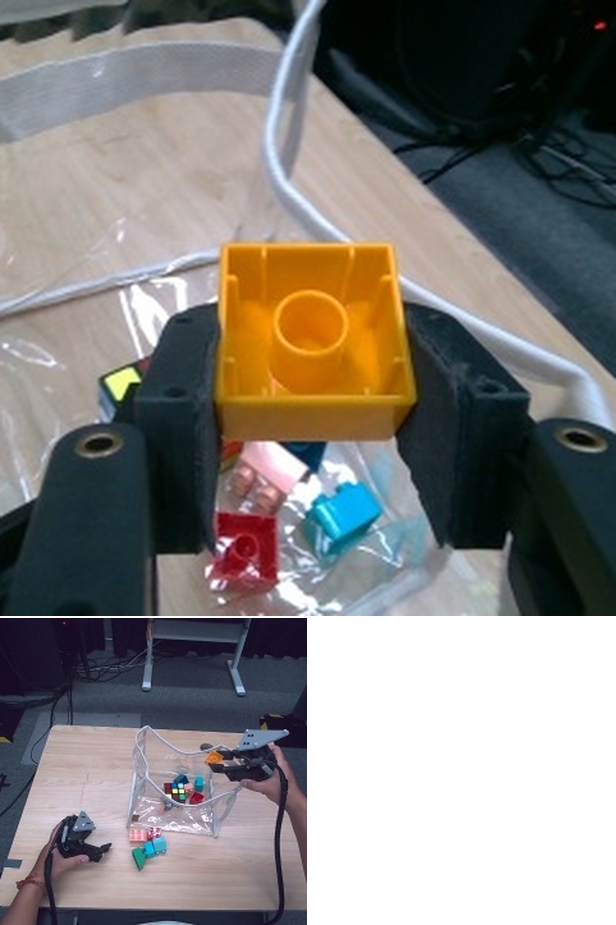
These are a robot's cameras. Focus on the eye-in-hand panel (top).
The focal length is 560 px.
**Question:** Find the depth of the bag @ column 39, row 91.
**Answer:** 21.1 centimetres.

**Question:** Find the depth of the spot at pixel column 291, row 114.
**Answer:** 29.0 centimetres.

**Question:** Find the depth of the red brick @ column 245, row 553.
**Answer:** 27.1 centimetres.

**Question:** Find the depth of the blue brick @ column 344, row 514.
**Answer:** 27.9 centimetres.

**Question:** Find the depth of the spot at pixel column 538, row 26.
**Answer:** 164.9 centimetres.

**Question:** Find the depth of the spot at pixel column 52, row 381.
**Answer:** 31.1 centimetres.

